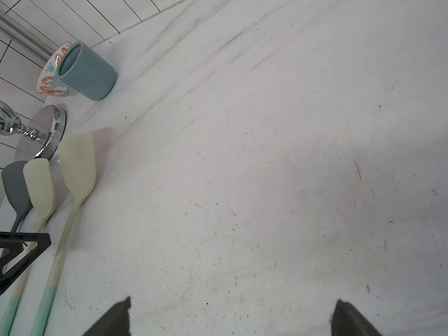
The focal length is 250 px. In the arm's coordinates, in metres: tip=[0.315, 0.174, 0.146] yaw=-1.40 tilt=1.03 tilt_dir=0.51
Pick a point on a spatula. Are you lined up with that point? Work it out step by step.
Spatula: at (75, 150)
Going straight down, the gripper lands at: (314, 315)
Gap right in the picture ≈ -0.323 m
Gap up in the picture ≈ 0.206 m
Picture right, in the arm's axes = (cos(yaw), sin(yaw)) = (cos(-1.40), sin(-1.40)) = (0.170, -0.985)
Picture up, in the arm's axes = (-sin(yaw), cos(yaw)) = (0.985, 0.170)
Move = gap right × picture right + gap up × picture up = -0.323 × (0.170, -0.985) + 0.206 × (0.985, 0.170) = (0.148, 0.353) m
Target = tip + move = (0.315, 0.174) + (0.148, 0.353) = (0.463, 0.527) m
Length of the move = √(0.148² + 0.353²) = 0.383 m
Lined up (within 0.02 m)? 0.383 ≥ 0.02, so no
